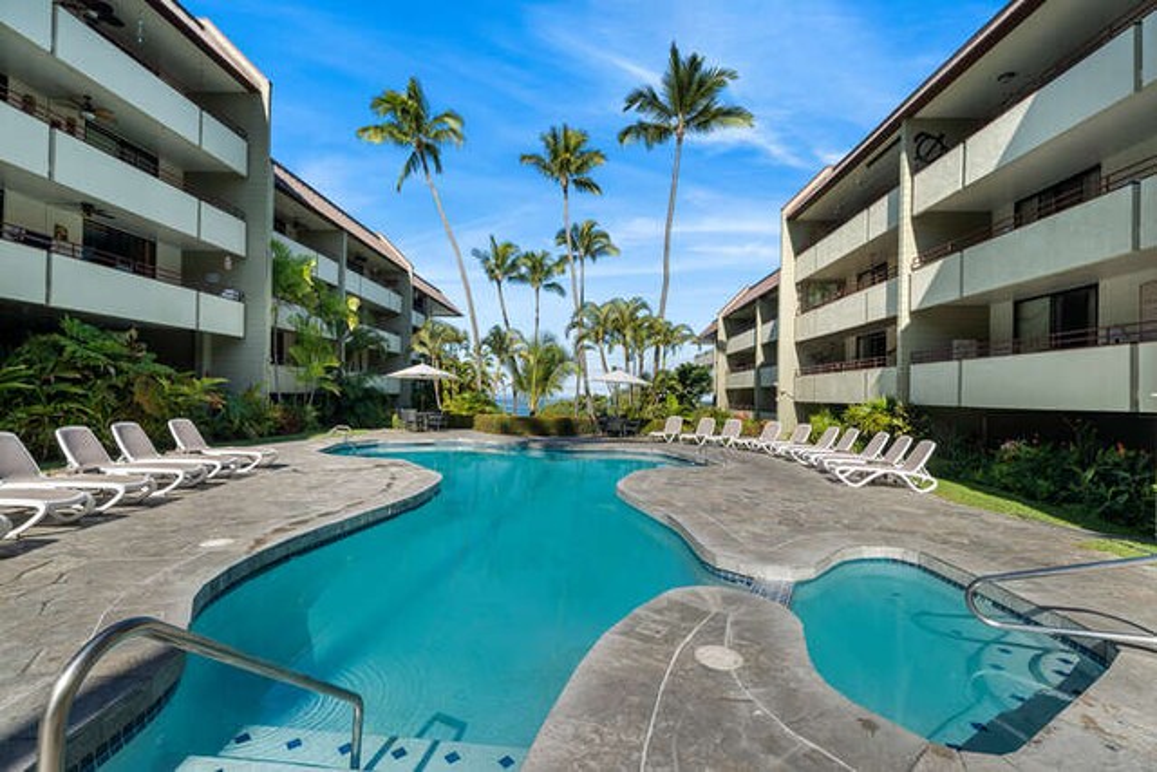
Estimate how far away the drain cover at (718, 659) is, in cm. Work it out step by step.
Edges: (694, 651), (743, 664)
Real size ≈ 35.6 cm
Size in pixels = √((743 - 694)² + (664 - 651)²) = 51 px
Focal length ≈ 540 px
Depth = focal length × real size / size in pixels = 540 × 35.6 / 51 = 376.9 cm
